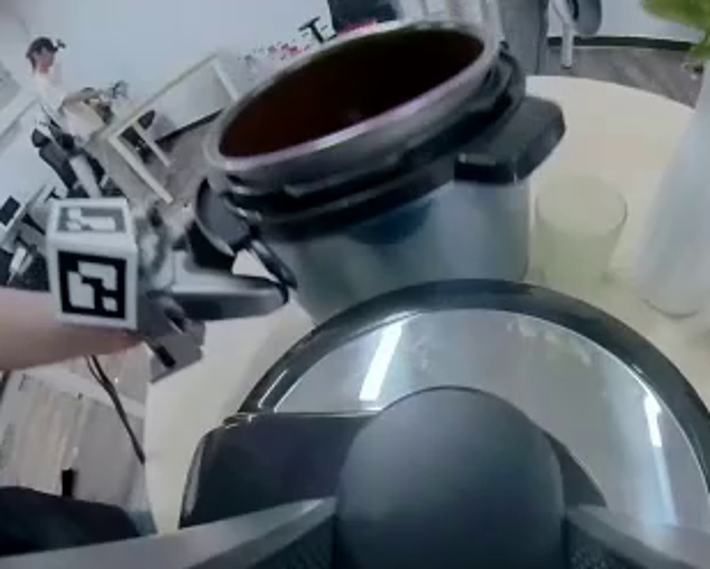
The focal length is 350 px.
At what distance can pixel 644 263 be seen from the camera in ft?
0.824

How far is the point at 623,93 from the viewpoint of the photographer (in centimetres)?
47.6

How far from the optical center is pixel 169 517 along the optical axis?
1.208 ft

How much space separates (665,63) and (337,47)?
9.726ft

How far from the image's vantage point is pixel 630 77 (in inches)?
67.74

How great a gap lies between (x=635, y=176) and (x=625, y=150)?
0.202ft

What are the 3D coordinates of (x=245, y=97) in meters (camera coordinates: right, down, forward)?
(-0.103, -0.167, 0.311)

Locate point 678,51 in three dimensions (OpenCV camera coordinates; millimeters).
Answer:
(2332, -2012, 1771)

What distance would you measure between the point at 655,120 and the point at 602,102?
0.335 feet

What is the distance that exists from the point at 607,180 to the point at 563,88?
0.287 metres

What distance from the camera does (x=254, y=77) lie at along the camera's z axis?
10.526 feet

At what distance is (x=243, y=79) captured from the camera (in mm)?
3400

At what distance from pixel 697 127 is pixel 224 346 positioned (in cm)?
55.1

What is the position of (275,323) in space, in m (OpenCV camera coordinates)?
(-0.104, 0.049, 0.464)

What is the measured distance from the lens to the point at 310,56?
12.70 inches

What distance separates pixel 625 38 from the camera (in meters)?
1.943

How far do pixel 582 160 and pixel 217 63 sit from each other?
9.501ft

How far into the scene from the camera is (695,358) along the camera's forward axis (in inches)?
8.45
